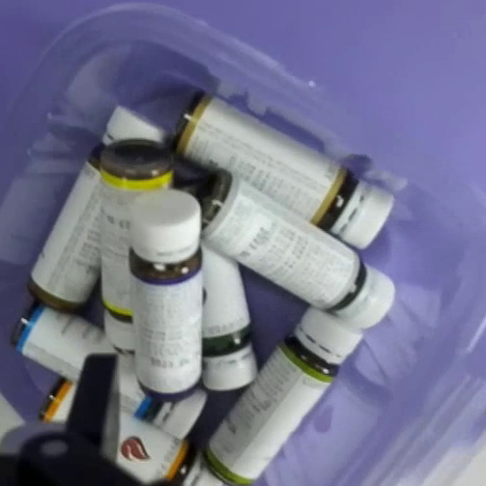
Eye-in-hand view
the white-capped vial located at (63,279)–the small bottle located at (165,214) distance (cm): 7
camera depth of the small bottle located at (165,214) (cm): 22
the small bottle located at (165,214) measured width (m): 0.02
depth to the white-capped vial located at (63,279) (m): 0.27
